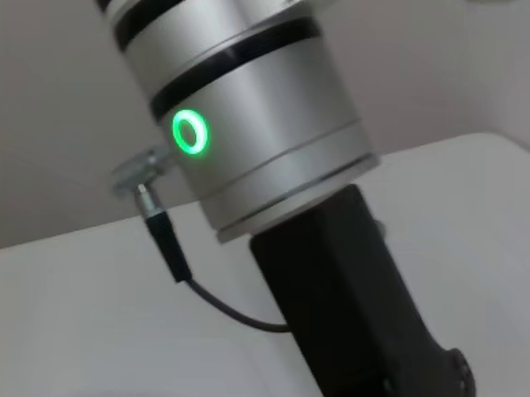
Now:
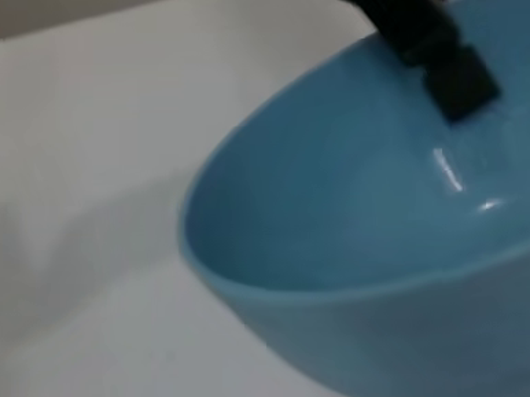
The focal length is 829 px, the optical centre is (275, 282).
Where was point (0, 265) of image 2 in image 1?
out of view
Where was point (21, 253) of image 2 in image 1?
out of view
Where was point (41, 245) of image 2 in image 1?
out of view
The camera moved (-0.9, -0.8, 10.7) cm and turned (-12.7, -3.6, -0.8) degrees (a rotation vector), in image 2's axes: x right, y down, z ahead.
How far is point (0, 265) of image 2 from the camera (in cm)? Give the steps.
Same point in image 1: out of view, so can't triangulate
Estimated depth ≈ 44.9 cm
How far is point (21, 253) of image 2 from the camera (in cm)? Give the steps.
Same point in image 1: out of view, so can't triangulate
Estimated depth ≈ 45.4 cm
